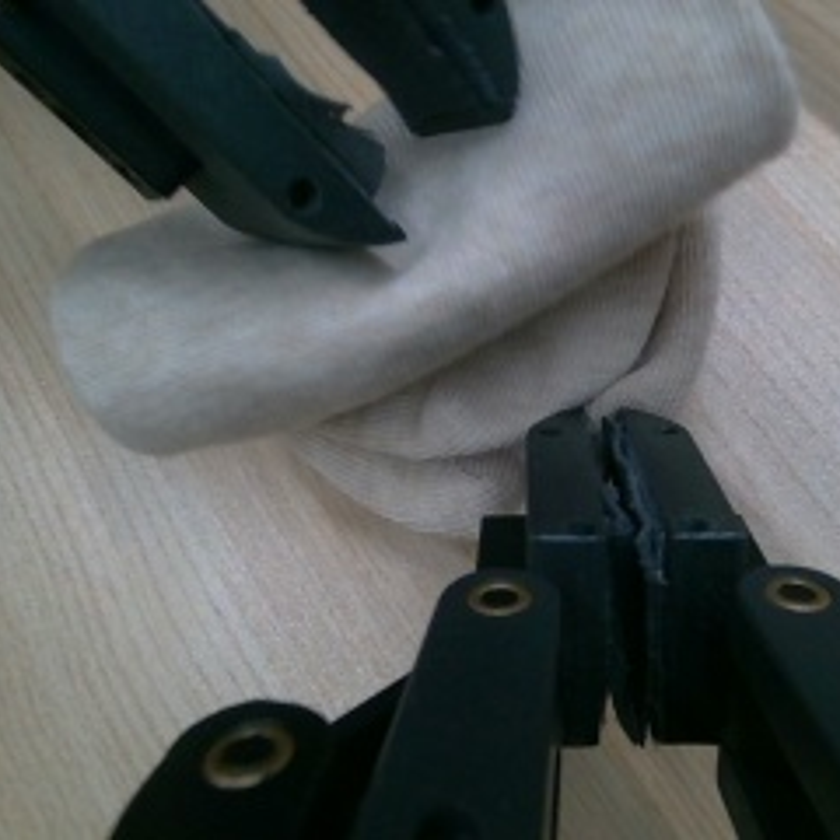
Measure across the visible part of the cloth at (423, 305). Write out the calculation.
Actual size ≈ 7.6 cm
Edges: (175, 450), (791, 90)
Size in the image = sqrt((791 - 175)^2 + (450 - 90)^2) = 713 px
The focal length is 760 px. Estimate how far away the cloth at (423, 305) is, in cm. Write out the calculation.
Distance from the camera = focal length * actual size / size in the image = 760 * 7.6 / 713 = 8.1 cm
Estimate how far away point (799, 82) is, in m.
0.135
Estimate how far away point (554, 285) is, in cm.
8.0
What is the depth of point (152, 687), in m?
0.108
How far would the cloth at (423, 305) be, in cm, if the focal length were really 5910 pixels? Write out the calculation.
Distance from the camera = focal length * actual size / size in the image = 5910 * 7.6 / 713 = 63.0 cm
